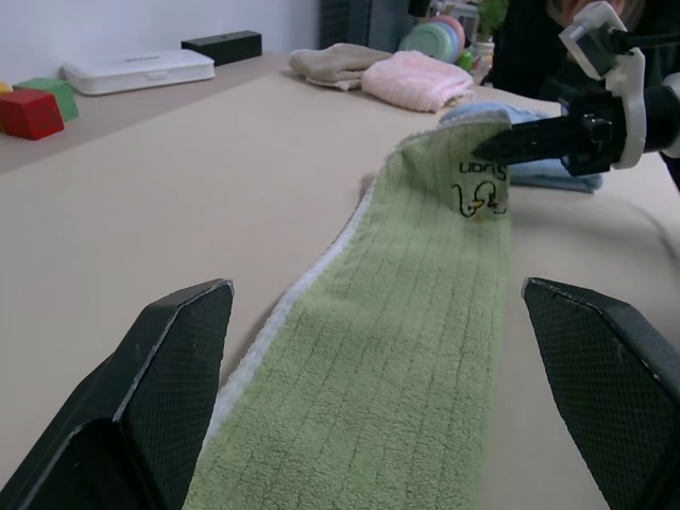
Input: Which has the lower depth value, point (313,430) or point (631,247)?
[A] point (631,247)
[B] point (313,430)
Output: [B]
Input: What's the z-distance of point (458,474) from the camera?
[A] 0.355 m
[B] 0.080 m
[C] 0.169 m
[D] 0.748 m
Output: [C]
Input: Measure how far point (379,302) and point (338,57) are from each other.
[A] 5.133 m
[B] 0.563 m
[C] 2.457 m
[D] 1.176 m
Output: [B]
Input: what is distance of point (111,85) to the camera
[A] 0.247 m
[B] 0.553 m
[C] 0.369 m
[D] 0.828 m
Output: [B]
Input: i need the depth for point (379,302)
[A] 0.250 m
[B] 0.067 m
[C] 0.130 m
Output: [A]
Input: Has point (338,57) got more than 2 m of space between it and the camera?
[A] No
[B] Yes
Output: [A]
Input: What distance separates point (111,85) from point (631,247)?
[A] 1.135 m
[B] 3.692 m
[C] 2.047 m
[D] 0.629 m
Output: [D]
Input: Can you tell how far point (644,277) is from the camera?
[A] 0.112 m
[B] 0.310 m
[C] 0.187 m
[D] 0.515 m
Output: [B]
